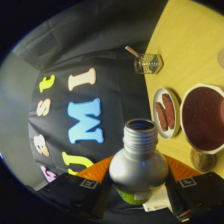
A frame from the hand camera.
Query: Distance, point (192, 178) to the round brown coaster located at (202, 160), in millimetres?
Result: approx. 149 mm
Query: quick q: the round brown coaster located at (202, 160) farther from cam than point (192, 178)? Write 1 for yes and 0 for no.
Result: 1
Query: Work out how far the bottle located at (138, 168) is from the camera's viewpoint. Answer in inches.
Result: approx. 3.1 in
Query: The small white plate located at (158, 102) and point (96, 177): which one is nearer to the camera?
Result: point (96, 177)
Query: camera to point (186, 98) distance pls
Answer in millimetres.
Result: approx. 84 mm
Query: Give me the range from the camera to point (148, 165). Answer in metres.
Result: approx. 0.080 m
